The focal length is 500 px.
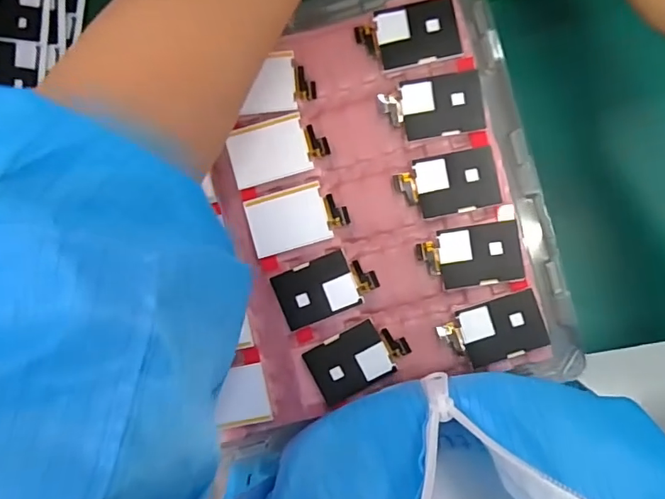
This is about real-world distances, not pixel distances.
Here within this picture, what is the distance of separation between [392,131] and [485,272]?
0.10 m

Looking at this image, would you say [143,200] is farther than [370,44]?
No

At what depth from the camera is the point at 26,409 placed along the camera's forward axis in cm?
13.2

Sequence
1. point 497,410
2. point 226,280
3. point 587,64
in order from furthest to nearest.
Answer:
point 587,64, point 497,410, point 226,280

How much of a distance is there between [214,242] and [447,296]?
0.15 metres

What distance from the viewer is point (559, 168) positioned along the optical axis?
1.399ft

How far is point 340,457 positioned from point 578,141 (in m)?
0.34

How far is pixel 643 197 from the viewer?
394mm

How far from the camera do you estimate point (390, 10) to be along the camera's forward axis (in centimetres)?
29.0

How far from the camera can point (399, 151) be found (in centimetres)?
29.5

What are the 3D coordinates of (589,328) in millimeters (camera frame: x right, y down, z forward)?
(214, 65, 400)

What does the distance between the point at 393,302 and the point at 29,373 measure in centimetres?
19.7

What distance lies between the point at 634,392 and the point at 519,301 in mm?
959

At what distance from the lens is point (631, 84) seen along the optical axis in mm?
387

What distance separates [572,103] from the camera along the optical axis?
0.41 metres

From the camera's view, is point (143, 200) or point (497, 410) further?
point (497, 410)

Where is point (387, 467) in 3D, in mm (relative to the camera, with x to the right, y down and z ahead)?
(24, 95, 214)

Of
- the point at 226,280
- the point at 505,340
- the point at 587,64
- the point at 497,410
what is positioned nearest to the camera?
the point at 226,280

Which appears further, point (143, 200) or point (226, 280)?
point (226, 280)

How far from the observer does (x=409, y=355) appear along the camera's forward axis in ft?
0.94

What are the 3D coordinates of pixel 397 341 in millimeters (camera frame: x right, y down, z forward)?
(39, 54, 287)

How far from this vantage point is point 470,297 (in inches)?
11.38

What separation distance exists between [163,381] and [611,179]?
0.40 meters
